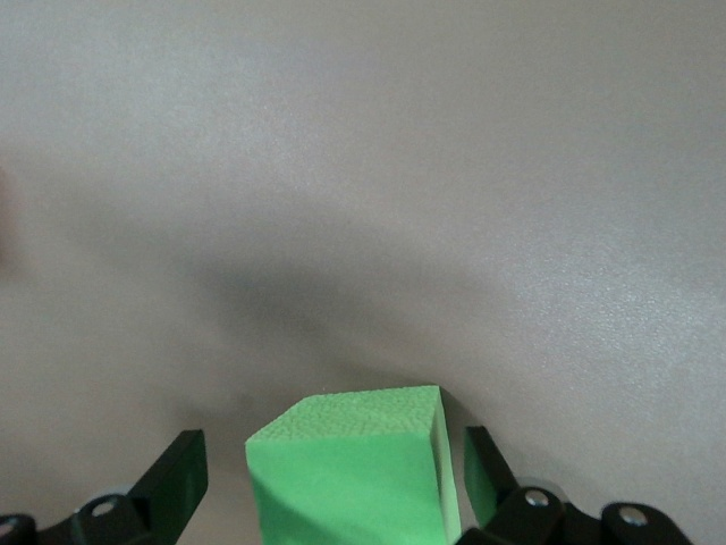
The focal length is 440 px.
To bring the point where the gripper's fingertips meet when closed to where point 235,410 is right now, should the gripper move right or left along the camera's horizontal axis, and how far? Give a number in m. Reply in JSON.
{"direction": "left", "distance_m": 0.050}

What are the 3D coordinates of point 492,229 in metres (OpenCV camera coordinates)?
(0.053, -0.018, 0.182)

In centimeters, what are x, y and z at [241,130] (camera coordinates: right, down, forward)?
(-5.9, -6.8, 20.6)

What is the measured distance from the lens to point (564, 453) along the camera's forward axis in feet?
0.576

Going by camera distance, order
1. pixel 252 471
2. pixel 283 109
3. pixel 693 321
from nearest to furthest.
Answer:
pixel 252 471 < pixel 693 321 < pixel 283 109

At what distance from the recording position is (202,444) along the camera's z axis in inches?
5.77

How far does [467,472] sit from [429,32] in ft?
0.577

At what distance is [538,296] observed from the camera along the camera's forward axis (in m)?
0.178

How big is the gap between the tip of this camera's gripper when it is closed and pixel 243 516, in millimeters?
81

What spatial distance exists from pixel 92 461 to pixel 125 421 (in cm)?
2.9

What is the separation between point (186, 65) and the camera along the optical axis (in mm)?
212

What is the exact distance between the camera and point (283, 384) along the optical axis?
0.200 meters

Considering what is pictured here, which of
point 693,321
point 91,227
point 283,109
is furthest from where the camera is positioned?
point 91,227

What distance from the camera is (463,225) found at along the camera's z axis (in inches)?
7.27

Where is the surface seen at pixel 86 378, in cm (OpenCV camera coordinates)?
(-14.3, 5.3, 22.2)

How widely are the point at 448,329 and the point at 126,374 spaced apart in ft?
0.525

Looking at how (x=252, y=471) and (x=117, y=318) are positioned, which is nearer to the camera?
(x=252, y=471)

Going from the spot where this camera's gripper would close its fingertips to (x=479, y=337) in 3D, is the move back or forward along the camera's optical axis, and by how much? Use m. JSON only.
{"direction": "forward", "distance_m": 0.019}

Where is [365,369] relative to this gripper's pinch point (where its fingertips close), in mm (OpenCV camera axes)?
(11, -18, 29)

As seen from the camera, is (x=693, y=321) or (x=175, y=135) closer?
(x=693, y=321)

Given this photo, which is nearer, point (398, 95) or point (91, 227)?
point (398, 95)

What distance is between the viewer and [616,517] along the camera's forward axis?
0.312 feet

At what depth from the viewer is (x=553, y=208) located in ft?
0.582

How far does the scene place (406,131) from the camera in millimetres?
190

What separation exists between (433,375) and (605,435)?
0.232 ft

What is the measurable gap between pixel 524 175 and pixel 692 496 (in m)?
0.139

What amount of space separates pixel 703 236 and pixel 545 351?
0.074 metres
